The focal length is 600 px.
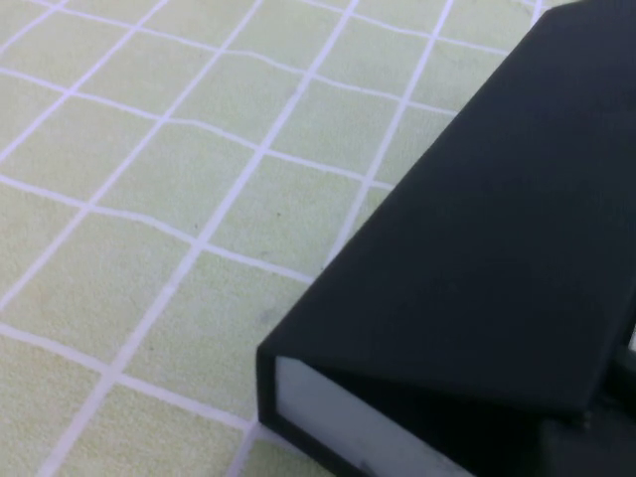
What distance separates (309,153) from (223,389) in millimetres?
93

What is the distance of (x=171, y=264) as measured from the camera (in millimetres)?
179

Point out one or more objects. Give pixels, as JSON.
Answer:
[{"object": "flat black lid", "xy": [486, 248]}]

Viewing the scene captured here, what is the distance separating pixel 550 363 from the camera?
0.309 feet

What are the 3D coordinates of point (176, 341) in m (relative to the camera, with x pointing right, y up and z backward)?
(-0.037, -0.024, -0.163)

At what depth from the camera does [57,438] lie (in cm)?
14.5

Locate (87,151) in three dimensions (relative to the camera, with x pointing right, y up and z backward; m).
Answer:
(-0.077, 0.034, -0.208)

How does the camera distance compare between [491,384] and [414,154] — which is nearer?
[491,384]

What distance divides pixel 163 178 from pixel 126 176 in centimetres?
1.2

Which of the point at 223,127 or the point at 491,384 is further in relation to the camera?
the point at 223,127

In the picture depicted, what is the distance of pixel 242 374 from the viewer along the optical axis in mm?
158

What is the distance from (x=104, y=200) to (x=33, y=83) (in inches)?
2.75

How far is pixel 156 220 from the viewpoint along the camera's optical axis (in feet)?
0.622

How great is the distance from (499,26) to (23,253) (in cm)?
21.6

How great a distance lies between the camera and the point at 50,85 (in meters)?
0.229

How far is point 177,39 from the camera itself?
0.251 m

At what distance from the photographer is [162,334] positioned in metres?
0.164
